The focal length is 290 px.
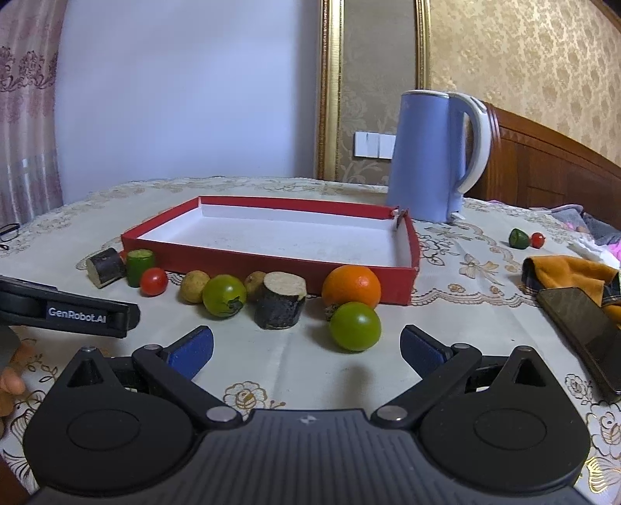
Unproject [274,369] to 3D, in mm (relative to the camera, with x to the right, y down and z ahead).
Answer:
(-21, 69, 173)

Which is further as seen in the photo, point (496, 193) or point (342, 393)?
point (496, 193)

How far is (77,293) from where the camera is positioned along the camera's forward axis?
22.8 centimetres

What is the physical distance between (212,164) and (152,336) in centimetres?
97.7

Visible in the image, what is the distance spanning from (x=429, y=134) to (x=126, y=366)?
49.4 cm

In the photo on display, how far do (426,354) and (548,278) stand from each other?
0.911ft

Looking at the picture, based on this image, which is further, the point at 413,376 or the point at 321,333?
the point at 321,333

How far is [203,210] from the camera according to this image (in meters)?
0.445

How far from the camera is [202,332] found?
0.120m

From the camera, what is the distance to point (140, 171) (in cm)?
101.4

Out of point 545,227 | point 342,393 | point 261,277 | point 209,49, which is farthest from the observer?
point 209,49

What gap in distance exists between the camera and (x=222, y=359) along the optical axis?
0.177 meters

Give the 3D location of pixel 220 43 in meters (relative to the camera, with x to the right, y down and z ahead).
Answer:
(-0.333, -0.818, 0.838)

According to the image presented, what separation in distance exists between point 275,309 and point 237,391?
0.067 m

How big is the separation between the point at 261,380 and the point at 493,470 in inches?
5.84

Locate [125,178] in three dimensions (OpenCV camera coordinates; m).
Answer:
(-0.769, -0.344, 1.016)

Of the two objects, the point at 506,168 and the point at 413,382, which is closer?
the point at 413,382

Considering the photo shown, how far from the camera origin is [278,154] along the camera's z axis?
3.404 ft

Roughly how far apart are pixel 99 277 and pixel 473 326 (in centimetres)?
34.6

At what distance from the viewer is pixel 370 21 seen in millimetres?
765

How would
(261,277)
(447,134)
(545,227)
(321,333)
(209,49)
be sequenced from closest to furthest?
(321,333), (261,277), (447,134), (545,227), (209,49)

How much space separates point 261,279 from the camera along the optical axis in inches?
9.08

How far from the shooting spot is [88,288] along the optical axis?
0.238 meters
